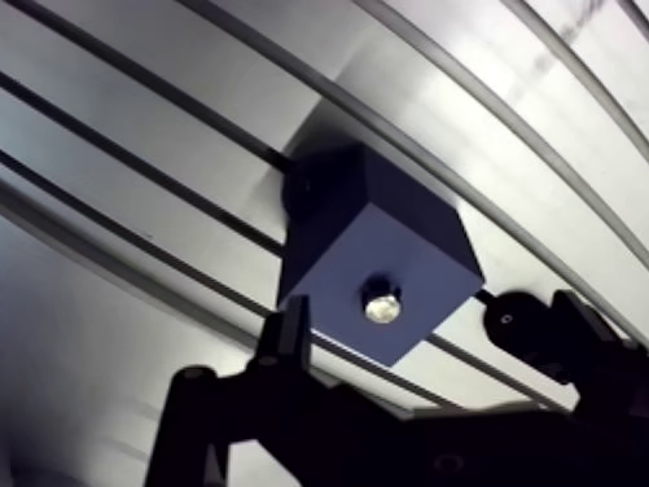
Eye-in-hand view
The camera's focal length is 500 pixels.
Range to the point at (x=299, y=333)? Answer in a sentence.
The point at (x=299, y=333) sits 13.9 centimeters from the camera.
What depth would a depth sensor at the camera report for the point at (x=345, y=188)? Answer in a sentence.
From the lens, the point at (x=345, y=188) is about 24.5 centimeters away.
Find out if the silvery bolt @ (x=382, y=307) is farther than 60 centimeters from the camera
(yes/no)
No
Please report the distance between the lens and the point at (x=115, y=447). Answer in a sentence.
The point at (x=115, y=447) has a depth from the camera of 42.1 centimeters.
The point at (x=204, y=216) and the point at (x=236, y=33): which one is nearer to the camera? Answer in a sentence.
Between the point at (x=204, y=216) and the point at (x=236, y=33), the lens is nearest to the point at (x=236, y=33).
